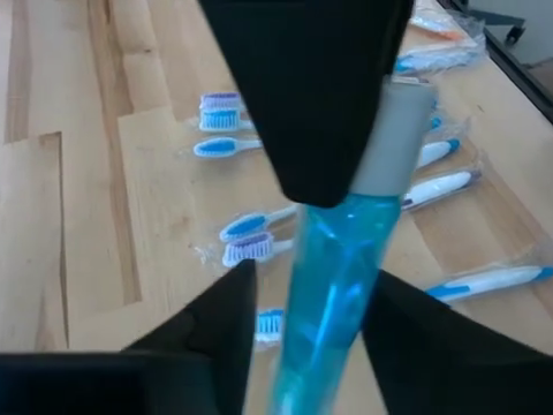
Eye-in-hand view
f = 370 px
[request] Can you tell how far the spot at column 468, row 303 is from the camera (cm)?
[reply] about 21.6 centimeters
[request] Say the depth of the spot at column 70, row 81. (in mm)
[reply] about 316 millimeters
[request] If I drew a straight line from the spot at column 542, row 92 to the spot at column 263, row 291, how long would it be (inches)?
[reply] about 11.0 inches
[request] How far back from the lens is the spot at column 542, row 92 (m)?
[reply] about 0.304 meters
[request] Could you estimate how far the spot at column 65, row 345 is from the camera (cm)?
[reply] about 20.6 centimeters
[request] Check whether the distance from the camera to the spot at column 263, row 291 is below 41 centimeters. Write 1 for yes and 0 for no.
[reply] 1
